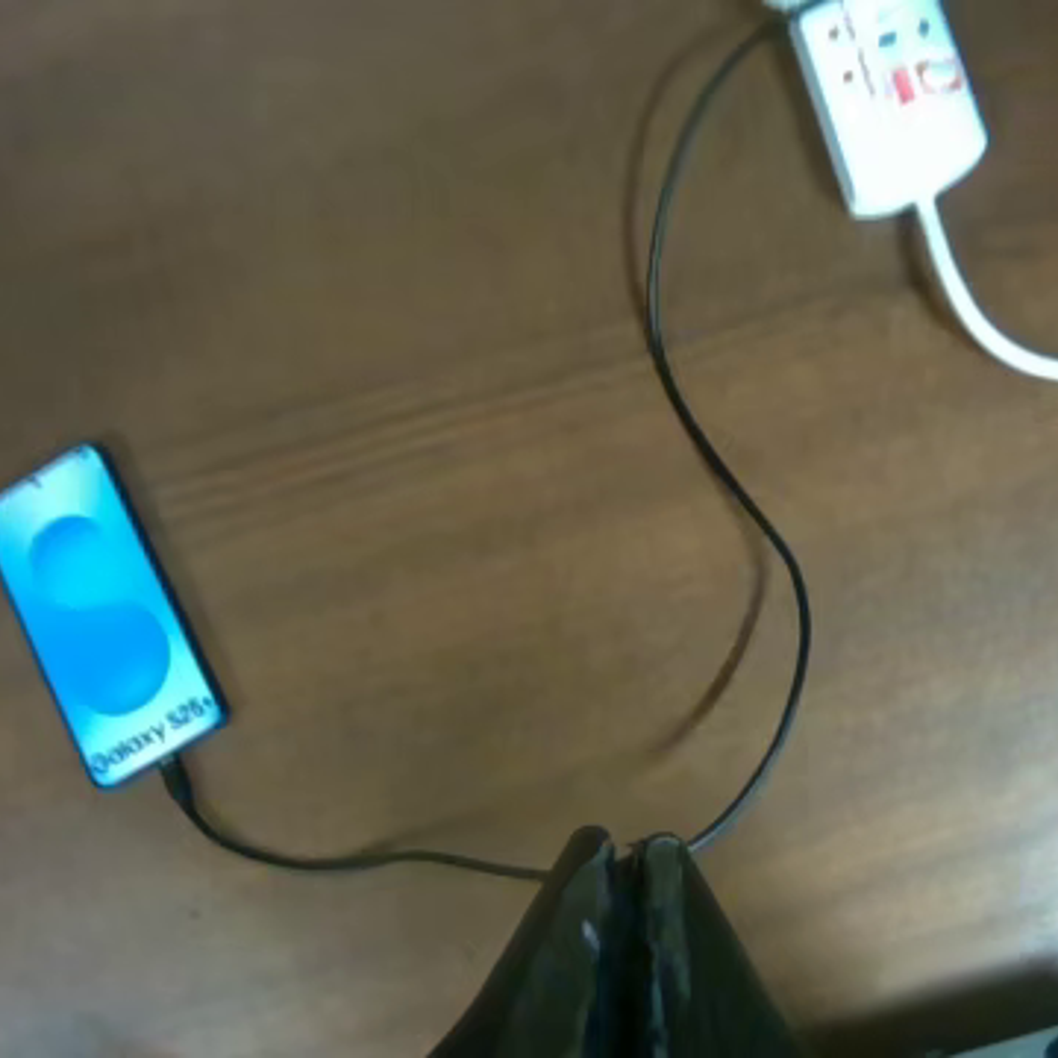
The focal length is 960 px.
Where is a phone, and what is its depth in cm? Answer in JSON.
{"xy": [104, 627], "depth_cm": 46.1}
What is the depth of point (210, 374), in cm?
47.9
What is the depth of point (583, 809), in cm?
43.5
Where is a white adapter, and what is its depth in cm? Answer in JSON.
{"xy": [889, 83], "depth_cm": 43.4}
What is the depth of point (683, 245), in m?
0.46
